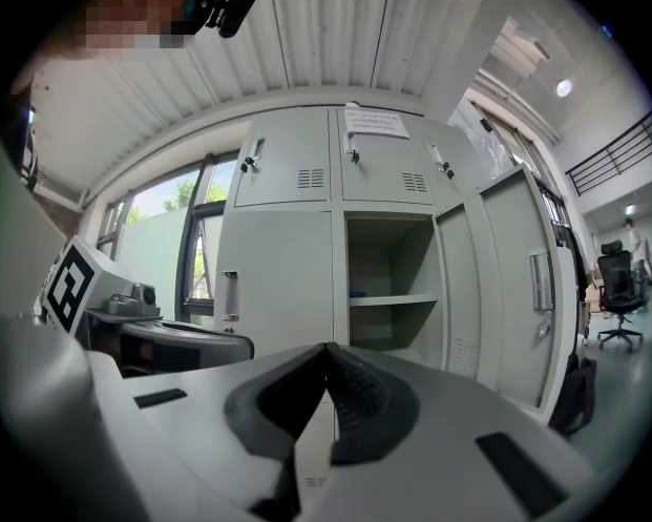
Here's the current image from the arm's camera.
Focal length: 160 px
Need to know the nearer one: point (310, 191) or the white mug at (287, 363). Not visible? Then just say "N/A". N/A
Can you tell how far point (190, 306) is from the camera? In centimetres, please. about 103.3 cm
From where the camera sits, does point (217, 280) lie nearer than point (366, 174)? yes
